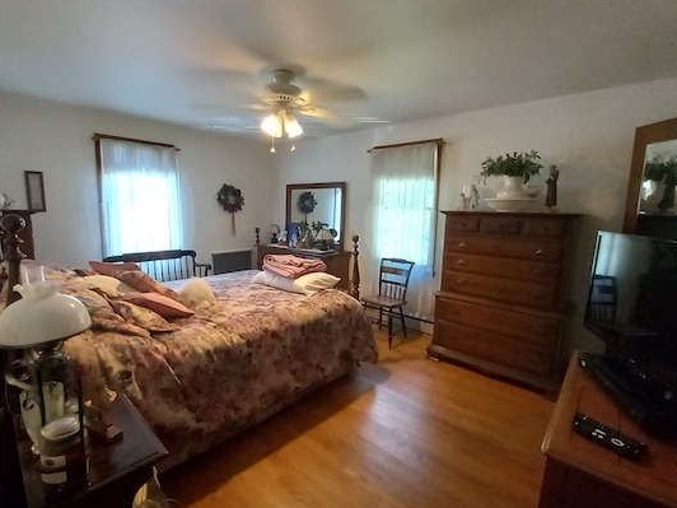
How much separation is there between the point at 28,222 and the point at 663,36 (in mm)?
4444

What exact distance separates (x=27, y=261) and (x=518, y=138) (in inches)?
159

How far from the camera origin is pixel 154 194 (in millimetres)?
3718

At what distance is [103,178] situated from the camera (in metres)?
3.29

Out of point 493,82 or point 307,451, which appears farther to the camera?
point 493,82

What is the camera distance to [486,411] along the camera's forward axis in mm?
2403

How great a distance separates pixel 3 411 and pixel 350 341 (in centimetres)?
200

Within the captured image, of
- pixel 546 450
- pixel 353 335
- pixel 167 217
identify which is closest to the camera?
pixel 546 450

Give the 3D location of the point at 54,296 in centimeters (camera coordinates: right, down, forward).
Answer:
(-80, 12, 89)

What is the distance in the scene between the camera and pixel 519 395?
2629mm

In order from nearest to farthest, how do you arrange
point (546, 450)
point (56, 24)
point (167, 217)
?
point (546, 450) → point (56, 24) → point (167, 217)

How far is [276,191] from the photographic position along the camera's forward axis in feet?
16.6

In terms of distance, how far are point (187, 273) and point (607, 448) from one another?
4162mm

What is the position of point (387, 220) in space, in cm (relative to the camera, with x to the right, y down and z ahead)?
(58, -40, 394)

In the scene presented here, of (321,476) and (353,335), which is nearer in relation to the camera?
(321,476)

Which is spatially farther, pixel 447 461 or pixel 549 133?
pixel 549 133

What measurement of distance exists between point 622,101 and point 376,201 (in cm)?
230

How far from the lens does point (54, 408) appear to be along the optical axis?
35.9 inches

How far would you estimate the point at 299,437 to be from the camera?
6.81ft

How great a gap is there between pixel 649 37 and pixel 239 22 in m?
2.19

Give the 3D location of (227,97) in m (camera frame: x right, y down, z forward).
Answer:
(-0.96, -1.35, 2.76)

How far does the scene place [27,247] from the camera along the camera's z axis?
8.52 feet

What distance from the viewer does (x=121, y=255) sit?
11.3ft
